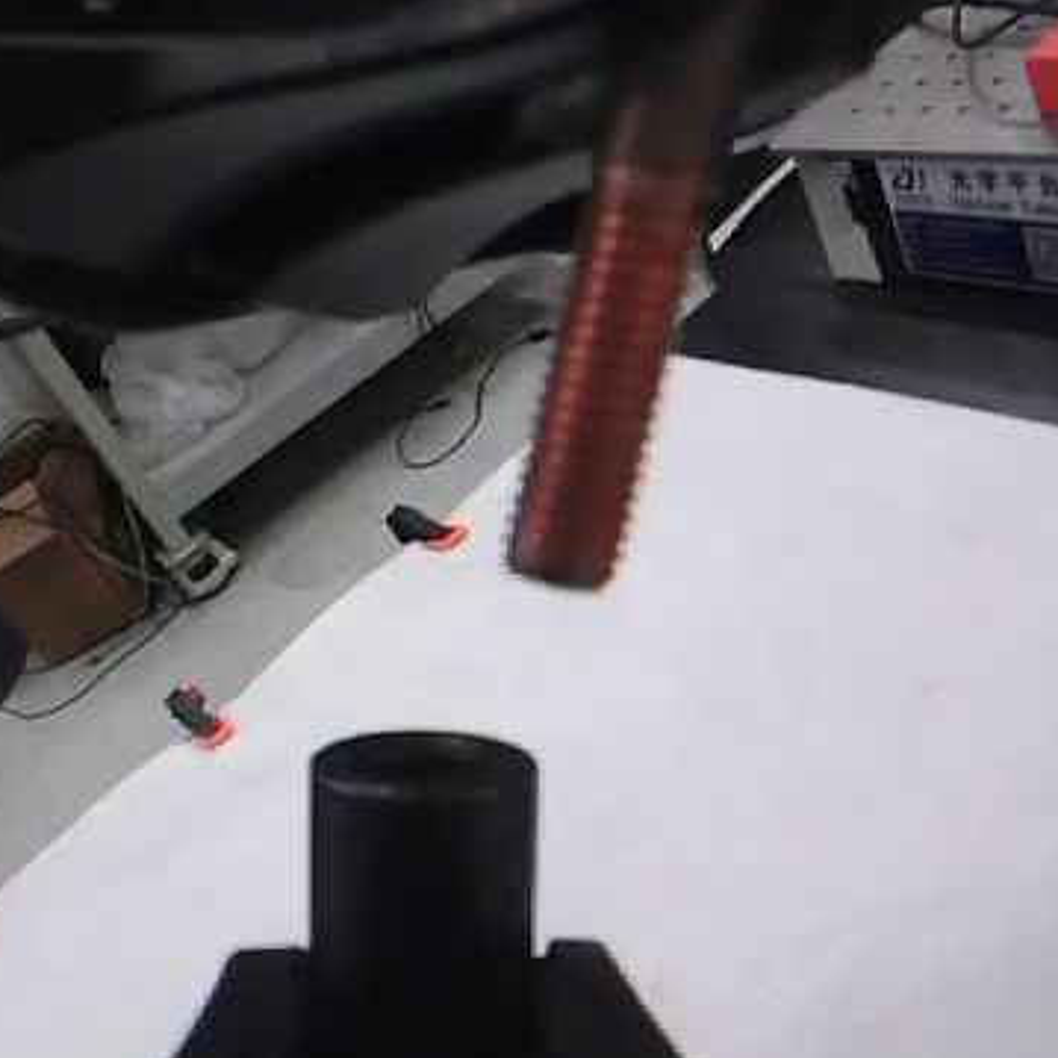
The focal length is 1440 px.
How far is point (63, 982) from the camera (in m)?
0.629
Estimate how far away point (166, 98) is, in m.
0.139
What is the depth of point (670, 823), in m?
0.533
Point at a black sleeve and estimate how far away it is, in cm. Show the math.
Pixel: (422, 909)
Edge pixels: (311, 973), (532, 979)
Apparent size = √((532 - 311)² + (979 - 973)²) = 221 px
Real size ≈ 1.7 cm
Depth = focal length · real size / apparent size = 1440 · 1.7 / 221 = 11.1 cm
